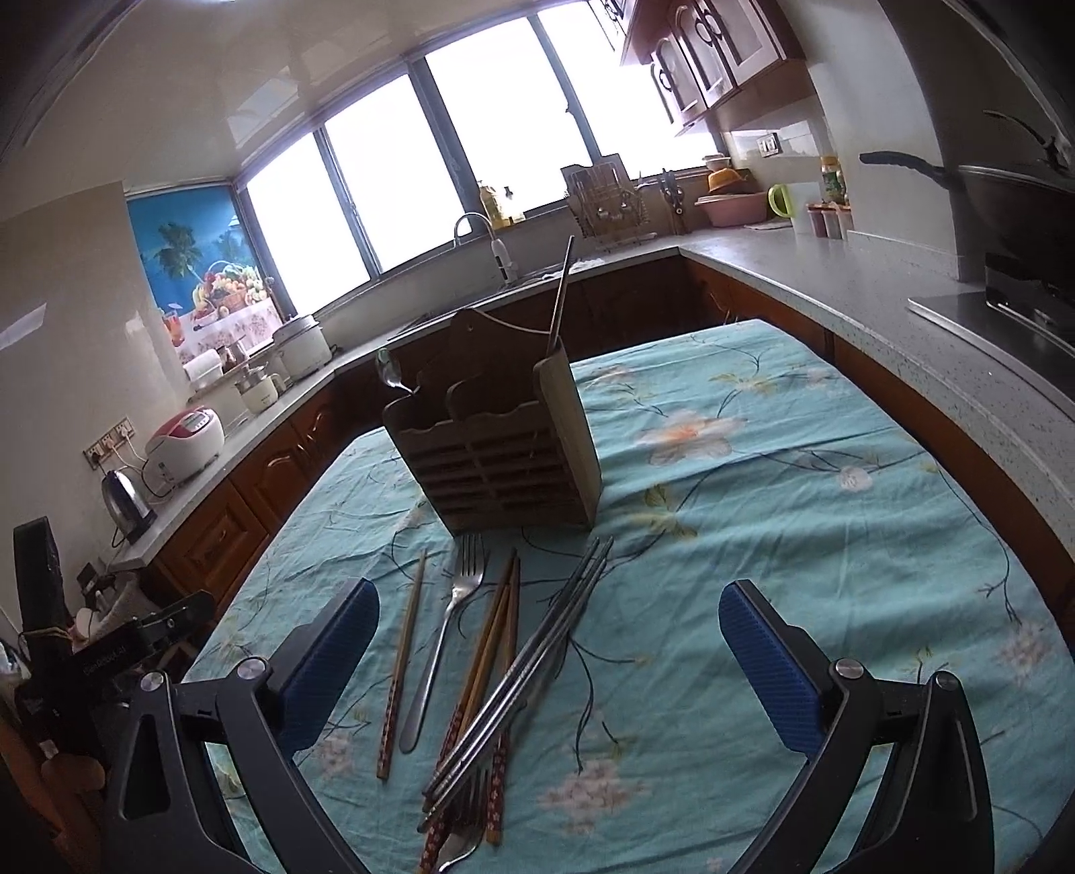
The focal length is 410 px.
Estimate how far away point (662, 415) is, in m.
0.41
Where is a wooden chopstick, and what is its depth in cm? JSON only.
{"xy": [420, 575], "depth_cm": 33.2}
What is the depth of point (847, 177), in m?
0.52
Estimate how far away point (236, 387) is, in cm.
155.0
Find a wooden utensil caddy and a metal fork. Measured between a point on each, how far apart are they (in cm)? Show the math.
Wooden utensil caddy: pixel (494, 438), depth ≈ 29.0 cm
Metal fork: pixel (471, 553), depth ≈ 33.5 cm
Difference across the image ≈ 9.6 cm
Depth difference = 33.5 - 29.0 = 4.5 cm
Distance = √(difference across the image² + depth difference²) = √(9.6² + 4.5²) = 10.6 cm
